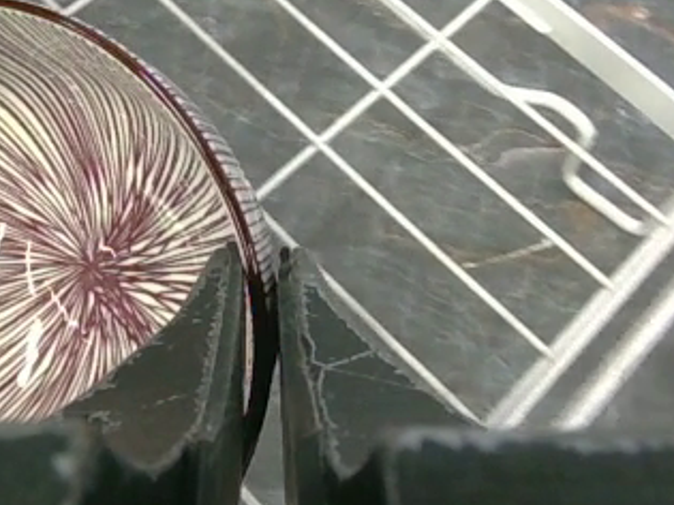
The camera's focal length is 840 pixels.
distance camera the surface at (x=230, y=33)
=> 29.9 cm
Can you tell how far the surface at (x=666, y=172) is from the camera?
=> 29.5 cm
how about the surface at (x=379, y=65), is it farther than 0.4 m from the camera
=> no
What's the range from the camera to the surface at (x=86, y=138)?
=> 15.9 cm
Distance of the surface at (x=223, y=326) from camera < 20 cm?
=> yes
